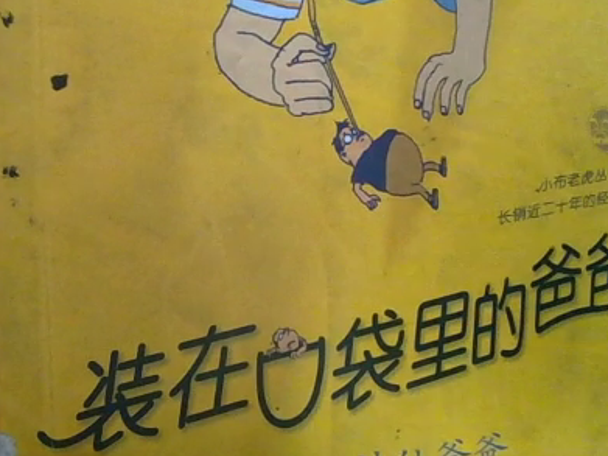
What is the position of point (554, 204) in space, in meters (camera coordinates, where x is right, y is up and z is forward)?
(0.053, 0.005, 0.136)

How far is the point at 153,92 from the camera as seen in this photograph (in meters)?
0.095

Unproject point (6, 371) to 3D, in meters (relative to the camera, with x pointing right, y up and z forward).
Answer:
(-0.043, -0.020, 0.082)

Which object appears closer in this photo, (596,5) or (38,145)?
(38,145)

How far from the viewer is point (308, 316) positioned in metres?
0.106

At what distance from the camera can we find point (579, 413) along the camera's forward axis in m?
0.135

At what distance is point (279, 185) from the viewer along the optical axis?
10.5 cm

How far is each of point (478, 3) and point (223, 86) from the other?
0.197 ft

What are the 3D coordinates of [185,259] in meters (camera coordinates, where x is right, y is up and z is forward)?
(-0.019, -0.005, 0.096)

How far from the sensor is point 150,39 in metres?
0.096

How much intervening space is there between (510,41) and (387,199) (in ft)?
0.154

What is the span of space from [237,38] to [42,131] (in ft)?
0.117

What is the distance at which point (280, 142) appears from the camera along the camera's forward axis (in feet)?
0.346

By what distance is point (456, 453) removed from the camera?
0.389ft

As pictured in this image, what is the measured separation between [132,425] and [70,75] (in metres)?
0.054

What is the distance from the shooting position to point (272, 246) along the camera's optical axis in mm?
103

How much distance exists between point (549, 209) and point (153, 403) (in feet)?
0.302

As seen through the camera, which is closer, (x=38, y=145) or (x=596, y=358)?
(x=38, y=145)

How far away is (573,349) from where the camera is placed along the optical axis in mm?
136

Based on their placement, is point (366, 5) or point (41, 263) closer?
point (41, 263)

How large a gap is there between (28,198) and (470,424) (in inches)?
3.58
